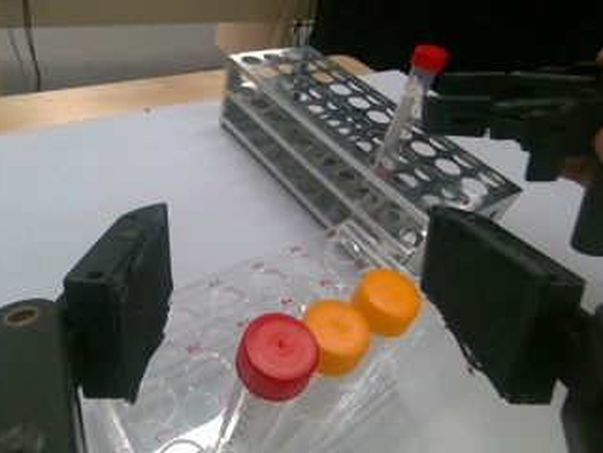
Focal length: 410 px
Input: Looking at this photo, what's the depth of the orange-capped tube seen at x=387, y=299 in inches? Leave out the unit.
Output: 5.1
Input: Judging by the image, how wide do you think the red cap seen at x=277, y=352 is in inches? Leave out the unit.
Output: 0.8
